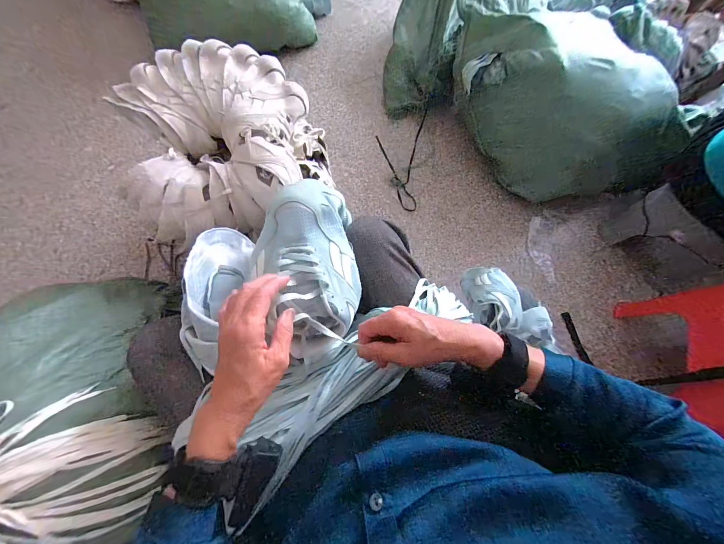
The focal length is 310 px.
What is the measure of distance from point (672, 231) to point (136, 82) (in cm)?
146.5

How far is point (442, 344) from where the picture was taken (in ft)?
1.048

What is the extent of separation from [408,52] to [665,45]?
888mm

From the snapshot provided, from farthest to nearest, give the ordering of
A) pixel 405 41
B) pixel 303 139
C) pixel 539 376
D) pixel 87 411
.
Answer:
pixel 405 41 > pixel 303 139 > pixel 87 411 > pixel 539 376

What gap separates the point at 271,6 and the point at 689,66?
1.735 m

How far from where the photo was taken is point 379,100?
1.240 m

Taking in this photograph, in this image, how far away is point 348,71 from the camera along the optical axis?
1305mm

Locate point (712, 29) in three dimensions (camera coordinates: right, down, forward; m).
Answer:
(1.399, -0.969, 1.224)

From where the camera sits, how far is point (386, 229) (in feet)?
1.681

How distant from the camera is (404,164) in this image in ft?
3.731

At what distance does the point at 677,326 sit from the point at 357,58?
1441 mm

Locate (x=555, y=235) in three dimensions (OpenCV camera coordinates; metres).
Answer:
(0.640, -0.121, 1.014)

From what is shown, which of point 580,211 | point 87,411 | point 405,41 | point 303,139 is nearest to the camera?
point 87,411

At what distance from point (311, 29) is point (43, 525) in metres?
1.616

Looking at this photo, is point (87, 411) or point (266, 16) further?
point (266, 16)

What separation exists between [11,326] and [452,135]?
4.292 ft

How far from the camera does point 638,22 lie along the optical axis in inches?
41.35

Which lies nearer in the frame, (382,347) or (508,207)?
(382,347)

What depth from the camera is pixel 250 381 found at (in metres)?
0.290

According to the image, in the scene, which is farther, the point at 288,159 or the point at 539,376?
the point at 288,159

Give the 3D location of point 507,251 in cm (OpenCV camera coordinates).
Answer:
(47.9, -6.6, 101.1)

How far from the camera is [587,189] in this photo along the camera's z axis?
3.233 ft

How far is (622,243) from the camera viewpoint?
97.3 cm
